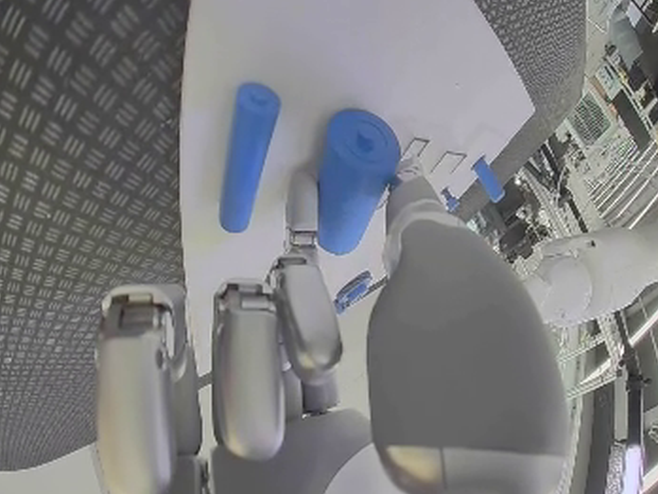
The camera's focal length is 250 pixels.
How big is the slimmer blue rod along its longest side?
48 mm
